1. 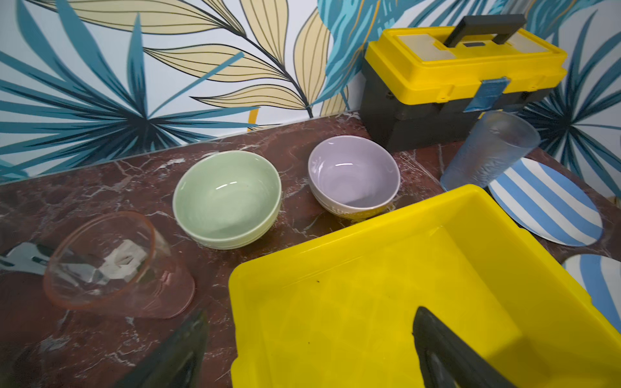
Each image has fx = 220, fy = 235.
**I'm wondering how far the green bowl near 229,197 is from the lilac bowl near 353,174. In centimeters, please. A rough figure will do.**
Approximately 23 centimetres.

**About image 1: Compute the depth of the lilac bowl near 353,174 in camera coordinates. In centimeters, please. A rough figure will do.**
Approximately 43 centimetres.

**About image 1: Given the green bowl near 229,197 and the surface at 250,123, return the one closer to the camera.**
The green bowl near 229,197.

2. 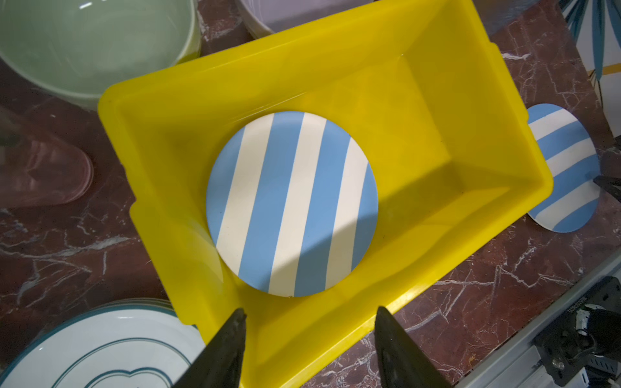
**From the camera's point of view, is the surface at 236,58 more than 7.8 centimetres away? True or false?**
True.

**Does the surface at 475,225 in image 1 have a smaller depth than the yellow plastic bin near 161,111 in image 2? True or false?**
False.

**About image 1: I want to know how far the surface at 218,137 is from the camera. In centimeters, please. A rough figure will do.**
Approximately 49 centimetres.

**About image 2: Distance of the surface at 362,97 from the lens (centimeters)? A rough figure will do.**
Approximately 30 centimetres.

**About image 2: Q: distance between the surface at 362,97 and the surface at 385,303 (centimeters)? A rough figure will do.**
Approximately 24 centimetres.

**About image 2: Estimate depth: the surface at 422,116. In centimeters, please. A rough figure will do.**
Approximately 32 centimetres.

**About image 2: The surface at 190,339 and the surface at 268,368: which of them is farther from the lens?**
The surface at 190,339.

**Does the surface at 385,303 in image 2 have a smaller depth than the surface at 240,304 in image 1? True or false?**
True.

